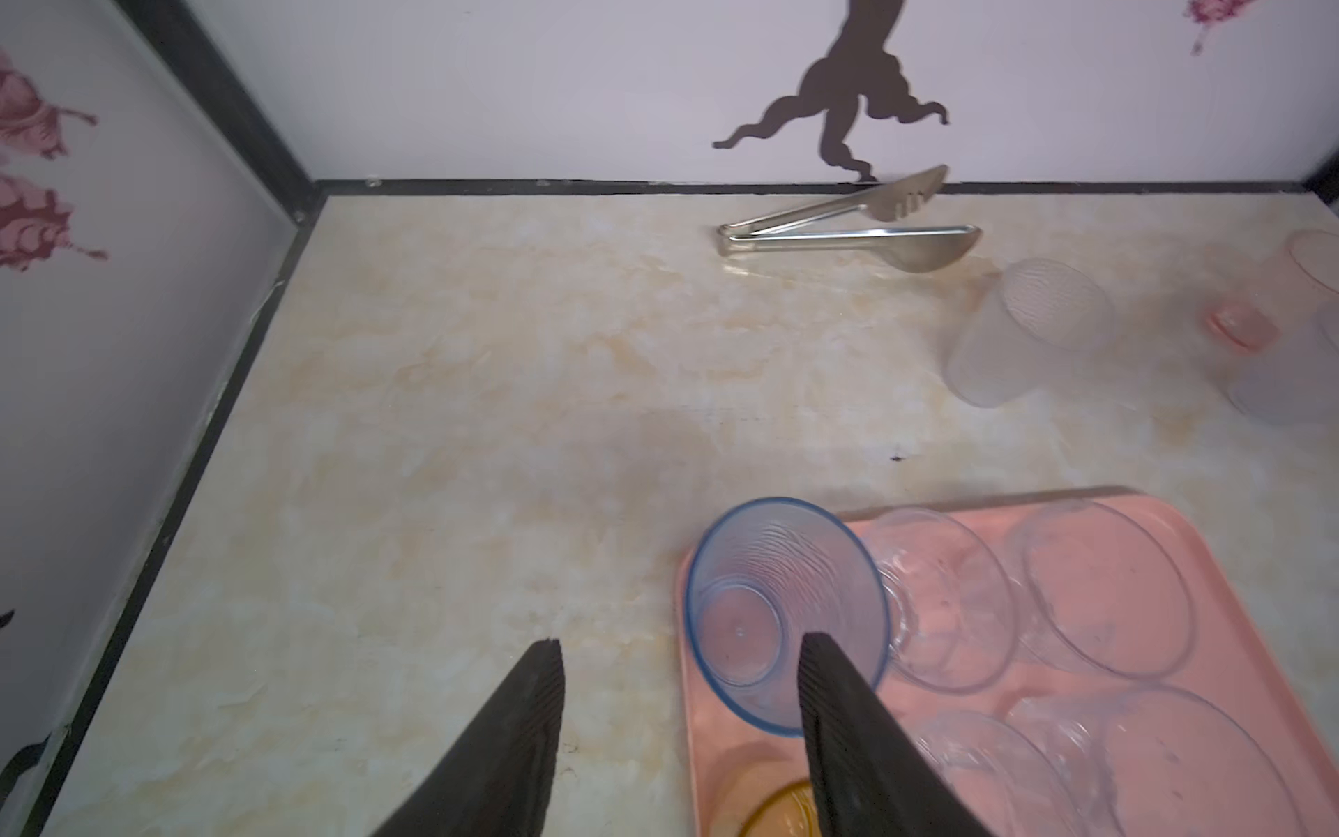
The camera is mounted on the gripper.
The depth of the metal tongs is 17 inches.
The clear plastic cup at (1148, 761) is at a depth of 11 inches.
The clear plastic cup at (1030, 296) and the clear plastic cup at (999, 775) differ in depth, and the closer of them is the clear plastic cup at (999, 775).
